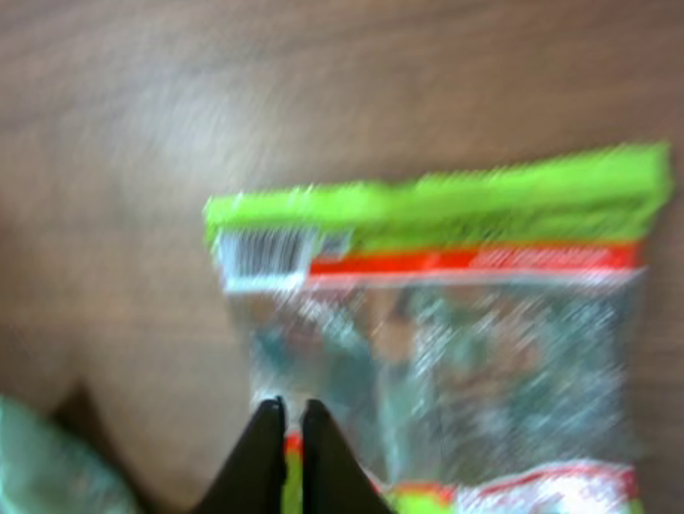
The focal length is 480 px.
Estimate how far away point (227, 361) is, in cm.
20.7
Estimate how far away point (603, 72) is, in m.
0.140
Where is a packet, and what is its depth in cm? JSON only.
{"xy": [431, 293], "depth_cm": 16.5}
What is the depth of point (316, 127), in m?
0.176
